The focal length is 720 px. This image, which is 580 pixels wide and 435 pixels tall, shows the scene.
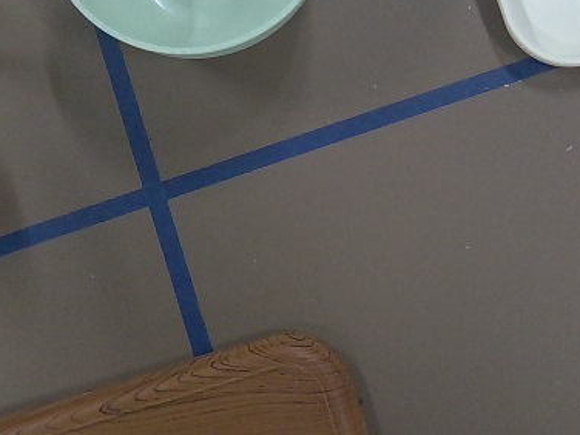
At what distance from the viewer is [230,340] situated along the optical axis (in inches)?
14.38

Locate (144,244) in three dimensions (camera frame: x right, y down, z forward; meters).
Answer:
(-0.074, 0.014, 0.372)

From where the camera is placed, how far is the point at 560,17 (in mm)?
362

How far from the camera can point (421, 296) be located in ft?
1.18

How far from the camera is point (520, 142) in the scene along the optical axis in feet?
1.19

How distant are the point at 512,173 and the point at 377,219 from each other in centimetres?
7.3

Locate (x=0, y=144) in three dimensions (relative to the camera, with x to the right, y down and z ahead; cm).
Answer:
(-15.2, -3.9, 38.0)

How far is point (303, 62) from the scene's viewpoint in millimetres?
372

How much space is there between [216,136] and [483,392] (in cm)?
18.6

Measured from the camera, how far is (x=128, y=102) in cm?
37.7

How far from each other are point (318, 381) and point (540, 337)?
11.2 cm

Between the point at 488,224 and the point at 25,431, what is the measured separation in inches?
9.73

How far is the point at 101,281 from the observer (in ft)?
1.22

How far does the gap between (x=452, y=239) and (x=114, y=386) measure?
182 millimetres

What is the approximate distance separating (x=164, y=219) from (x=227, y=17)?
0.11 meters

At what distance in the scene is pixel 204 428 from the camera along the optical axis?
0.35 metres

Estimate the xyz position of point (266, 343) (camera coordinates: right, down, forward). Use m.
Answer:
(-0.011, 0.061, 0.355)

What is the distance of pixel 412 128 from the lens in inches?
14.42
